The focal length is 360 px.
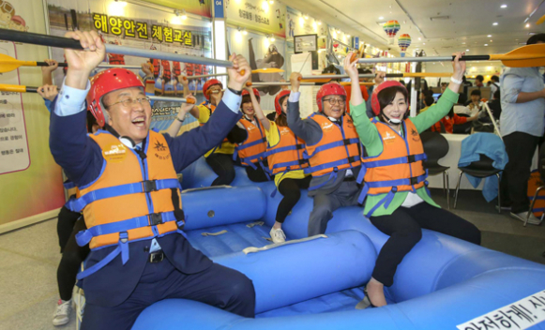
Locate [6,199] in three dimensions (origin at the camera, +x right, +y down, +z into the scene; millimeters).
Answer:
(-2766, 357, 3796)

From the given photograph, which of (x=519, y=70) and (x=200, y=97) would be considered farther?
(x=200, y=97)

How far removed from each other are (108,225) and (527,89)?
3785 millimetres

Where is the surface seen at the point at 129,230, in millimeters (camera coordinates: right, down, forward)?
(-546, 250, 1393)

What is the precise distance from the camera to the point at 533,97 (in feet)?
11.1

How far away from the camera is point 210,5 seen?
21.6 feet

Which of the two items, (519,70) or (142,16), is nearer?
(519,70)

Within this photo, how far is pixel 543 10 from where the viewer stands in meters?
11.2

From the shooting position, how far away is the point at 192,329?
1167mm

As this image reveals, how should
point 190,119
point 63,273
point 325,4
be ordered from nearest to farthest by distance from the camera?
point 63,273 → point 190,119 → point 325,4

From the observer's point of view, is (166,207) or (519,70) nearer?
(166,207)

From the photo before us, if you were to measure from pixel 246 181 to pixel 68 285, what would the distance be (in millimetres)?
2082

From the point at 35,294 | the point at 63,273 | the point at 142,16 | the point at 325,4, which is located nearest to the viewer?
the point at 63,273

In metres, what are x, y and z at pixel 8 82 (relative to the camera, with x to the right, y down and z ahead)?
(-2.64, -0.83, 3.68)

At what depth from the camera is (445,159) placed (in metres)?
4.42

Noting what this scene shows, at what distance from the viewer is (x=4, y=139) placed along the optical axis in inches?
148

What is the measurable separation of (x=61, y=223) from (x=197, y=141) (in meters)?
1.27

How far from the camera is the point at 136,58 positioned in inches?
199

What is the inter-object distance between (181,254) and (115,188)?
0.36 metres

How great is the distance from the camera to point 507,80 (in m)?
3.55

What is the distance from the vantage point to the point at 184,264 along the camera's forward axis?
1.43 m

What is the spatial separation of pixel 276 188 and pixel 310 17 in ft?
29.9

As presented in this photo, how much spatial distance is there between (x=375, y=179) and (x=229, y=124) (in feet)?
3.15
